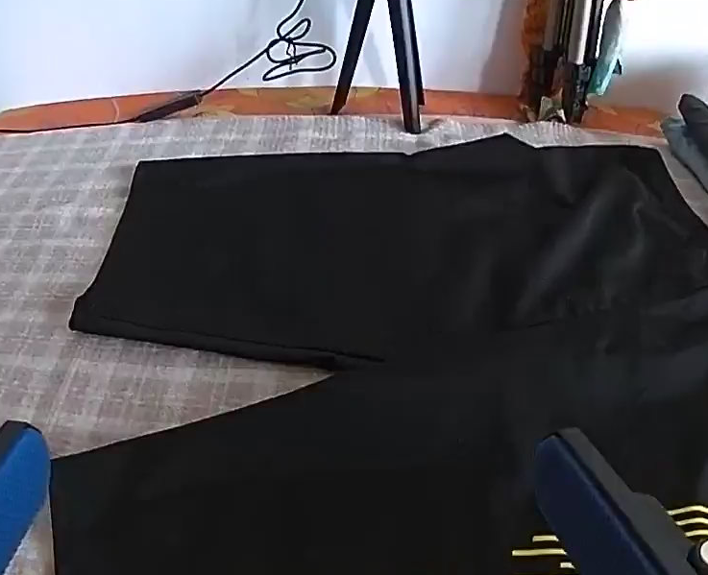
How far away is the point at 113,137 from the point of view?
21.48 inches

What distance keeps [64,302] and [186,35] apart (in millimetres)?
379

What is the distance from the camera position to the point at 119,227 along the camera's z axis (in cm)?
42.1

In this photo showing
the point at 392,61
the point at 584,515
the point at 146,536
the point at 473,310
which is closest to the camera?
the point at 584,515

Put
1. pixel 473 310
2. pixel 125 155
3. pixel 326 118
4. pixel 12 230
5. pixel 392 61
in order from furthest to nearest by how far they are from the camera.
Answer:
pixel 392 61 > pixel 326 118 > pixel 125 155 > pixel 12 230 > pixel 473 310

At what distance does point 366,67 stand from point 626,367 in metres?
0.452

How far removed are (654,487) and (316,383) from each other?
19.0 cm

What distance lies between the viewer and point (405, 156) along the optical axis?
494 mm

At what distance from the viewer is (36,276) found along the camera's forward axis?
0.385 meters

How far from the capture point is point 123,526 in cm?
24.6

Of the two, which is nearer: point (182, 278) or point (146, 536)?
point (146, 536)

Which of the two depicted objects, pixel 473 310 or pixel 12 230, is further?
pixel 12 230

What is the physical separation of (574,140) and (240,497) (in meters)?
0.474

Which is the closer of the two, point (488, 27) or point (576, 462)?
point (576, 462)

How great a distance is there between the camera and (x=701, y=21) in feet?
1.872

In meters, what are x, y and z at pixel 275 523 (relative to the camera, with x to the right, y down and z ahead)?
(-0.034, 0.108, 0.254)

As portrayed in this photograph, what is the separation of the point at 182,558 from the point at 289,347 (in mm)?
138

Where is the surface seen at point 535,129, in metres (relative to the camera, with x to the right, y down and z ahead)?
(0.186, -0.156, 0.562)

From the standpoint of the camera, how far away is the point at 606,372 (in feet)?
1.048

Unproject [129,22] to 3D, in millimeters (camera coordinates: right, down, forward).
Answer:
(-250, -301, 587)

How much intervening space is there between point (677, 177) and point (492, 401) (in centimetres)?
37.5

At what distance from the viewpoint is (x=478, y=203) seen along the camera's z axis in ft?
1.456

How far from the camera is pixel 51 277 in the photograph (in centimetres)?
38.5
